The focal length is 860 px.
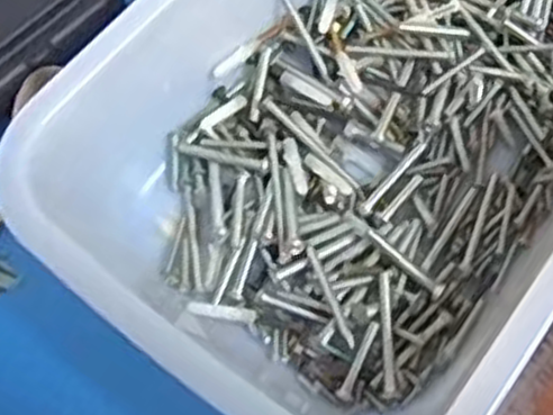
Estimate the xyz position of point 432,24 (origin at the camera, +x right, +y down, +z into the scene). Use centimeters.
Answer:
(7.6, -8.8, 40.5)

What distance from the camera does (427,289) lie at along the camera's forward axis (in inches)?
14.16

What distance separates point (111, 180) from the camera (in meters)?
0.39

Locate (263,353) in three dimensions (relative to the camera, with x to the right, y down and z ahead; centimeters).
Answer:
(-0.4, 5.9, 36.3)

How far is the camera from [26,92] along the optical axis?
1.327 feet

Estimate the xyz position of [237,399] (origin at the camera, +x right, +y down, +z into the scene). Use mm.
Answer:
(-12, 63, 298)

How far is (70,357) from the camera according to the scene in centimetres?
38.0

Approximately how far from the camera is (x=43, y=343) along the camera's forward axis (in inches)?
15.12

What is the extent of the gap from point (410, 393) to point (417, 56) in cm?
15.6

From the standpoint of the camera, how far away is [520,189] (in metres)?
0.38

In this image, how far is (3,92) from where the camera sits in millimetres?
411

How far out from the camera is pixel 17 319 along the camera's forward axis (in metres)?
0.39

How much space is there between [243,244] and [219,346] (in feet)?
0.14

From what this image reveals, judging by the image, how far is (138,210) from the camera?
39.5 cm

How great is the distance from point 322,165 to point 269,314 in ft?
0.23
